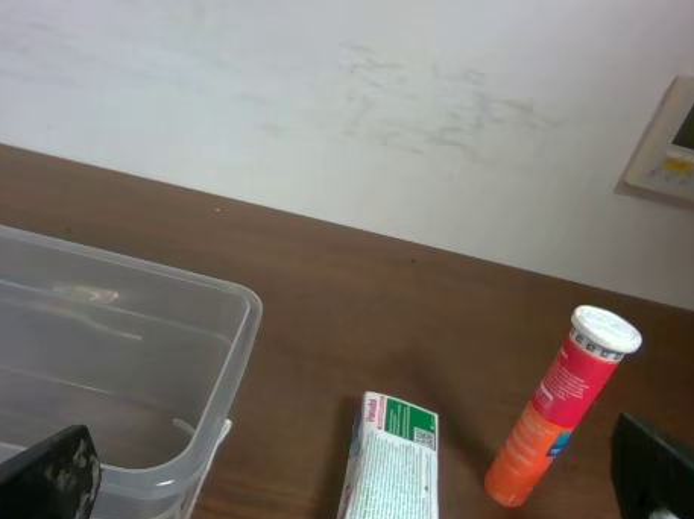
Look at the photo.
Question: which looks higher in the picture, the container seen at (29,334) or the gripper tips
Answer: The container seen at (29,334).

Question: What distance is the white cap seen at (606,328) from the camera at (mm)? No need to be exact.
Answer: 250 mm.

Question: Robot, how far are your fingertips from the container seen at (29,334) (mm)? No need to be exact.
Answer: 267 mm.

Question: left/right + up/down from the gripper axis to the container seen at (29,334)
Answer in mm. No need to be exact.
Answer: Left: 182 mm and down: 84 mm.

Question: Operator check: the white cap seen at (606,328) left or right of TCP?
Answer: Right.

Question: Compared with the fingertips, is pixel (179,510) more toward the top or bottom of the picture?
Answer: Bottom.

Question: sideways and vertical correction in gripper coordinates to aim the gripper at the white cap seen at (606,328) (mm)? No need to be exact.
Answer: Right: 138 mm and down: 59 mm.

